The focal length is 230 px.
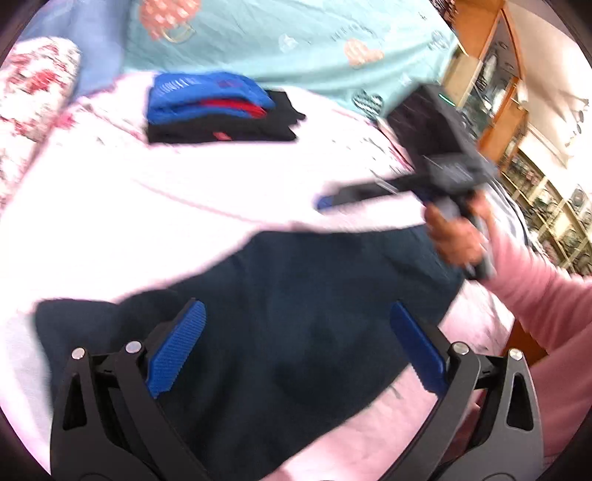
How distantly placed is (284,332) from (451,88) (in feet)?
4.430

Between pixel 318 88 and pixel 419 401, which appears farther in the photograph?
pixel 318 88

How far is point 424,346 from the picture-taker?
0.069m

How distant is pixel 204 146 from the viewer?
0.315 m

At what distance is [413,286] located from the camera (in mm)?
261

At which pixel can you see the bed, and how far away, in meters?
(207,185), 0.270 meters

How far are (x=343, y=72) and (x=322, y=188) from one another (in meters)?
0.535

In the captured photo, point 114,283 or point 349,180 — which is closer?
point 114,283

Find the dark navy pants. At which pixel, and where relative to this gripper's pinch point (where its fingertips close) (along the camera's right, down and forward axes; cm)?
(296, 314), offset (0.1, 3.2, 5.3)

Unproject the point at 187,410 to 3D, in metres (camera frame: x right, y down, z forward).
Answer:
(-0.071, 0.114, 0.103)

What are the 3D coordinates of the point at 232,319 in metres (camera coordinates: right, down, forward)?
(-0.048, 0.064, 0.162)

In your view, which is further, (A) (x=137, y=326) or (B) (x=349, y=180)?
(B) (x=349, y=180)

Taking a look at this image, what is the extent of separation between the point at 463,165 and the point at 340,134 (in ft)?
1.561

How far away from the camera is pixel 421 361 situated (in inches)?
2.68

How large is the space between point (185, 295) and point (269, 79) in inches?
23.91

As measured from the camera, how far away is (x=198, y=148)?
0.309 m

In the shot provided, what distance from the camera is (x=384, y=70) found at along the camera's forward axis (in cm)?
64.2

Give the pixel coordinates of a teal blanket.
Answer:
(296, 33)

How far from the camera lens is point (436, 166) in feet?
0.446

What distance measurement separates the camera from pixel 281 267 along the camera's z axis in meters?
0.208
